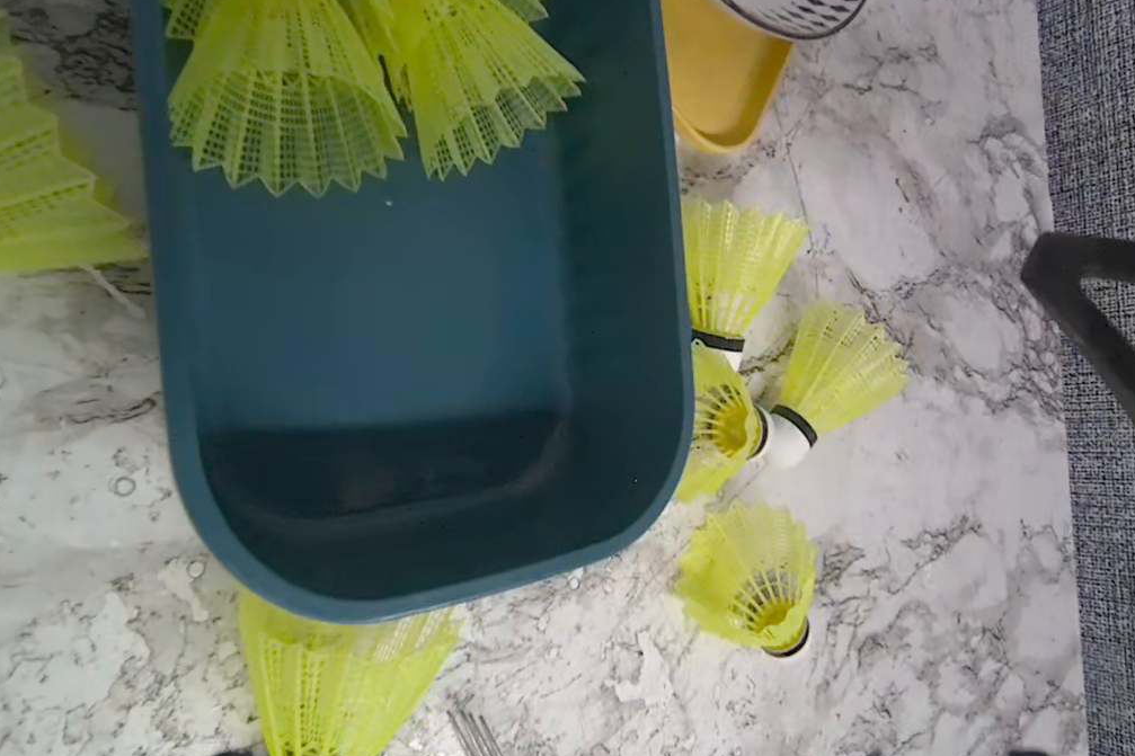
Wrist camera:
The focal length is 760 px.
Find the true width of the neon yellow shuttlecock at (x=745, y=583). It's about 6.0 cm across.
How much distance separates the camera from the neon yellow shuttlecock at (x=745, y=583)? It's roughly 33.8 cm from the lens.
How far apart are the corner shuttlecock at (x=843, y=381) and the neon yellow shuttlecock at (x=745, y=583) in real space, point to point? That's roughly 10.8 cm.
